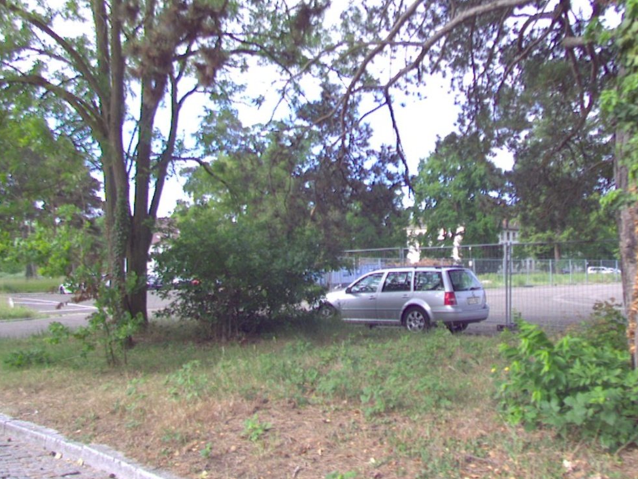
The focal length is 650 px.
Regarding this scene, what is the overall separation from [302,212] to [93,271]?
3.87 metres

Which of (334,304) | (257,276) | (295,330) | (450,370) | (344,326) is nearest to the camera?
(450,370)

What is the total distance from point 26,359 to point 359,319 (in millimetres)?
7190

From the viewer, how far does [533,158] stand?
14875 mm

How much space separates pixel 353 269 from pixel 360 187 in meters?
2.41

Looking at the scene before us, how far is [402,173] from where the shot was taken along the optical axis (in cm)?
1214

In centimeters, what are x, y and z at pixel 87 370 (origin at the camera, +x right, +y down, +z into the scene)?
(-310, 172, 884)

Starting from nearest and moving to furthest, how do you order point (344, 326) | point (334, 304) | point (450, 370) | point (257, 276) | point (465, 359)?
point (450, 370) → point (465, 359) → point (257, 276) → point (344, 326) → point (334, 304)

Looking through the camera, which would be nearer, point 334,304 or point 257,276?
point 257,276

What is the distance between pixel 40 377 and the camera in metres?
8.67

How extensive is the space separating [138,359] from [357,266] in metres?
5.11

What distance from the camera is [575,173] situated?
45.9ft

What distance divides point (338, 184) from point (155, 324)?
4350 mm

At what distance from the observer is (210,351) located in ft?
37.6

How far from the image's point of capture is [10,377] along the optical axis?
8.69 m

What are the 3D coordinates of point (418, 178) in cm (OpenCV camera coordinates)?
(188, -110, 1223)

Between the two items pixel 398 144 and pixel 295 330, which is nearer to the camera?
pixel 398 144

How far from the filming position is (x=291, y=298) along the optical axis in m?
11.6

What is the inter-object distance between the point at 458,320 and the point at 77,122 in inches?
318

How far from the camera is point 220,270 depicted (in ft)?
36.9

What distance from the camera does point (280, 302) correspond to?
11.8 metres

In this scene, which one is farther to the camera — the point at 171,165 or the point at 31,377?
the point at 171,165

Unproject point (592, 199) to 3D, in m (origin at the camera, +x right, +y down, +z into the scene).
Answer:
(5.73, -0.81, 13.47)
